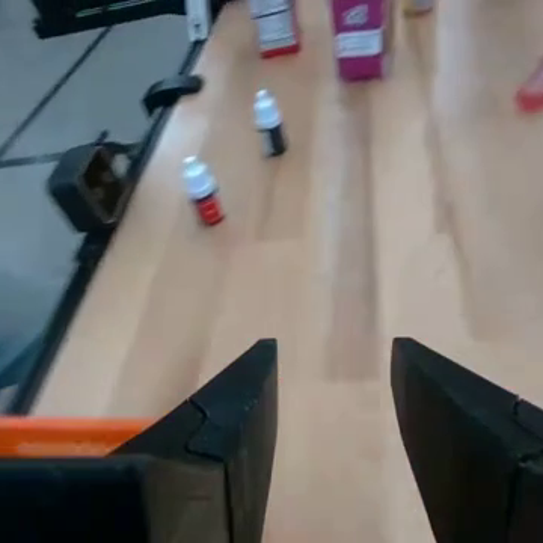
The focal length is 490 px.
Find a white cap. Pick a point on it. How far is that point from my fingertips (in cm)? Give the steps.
Where the fingertips would meet: at (332, 358), depth ≈ 10.9 cm
White cap: at (264, 104), depth ≈ 35.1 cm
Forward = object depth - fingertip depth = 35.1 - 10.9 = 24.2 cm
Right of the fingertips ≈ -2.5 cm
Down from the fingertips ≈ -14.1 cm
Straight-line distance = √(forward² + right² + down²) = √(24.2² + (-2.5)² + (-14.1)²) = 28.1 cm
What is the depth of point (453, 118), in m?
0.362
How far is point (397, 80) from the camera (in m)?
0.416
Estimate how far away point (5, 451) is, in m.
0.192
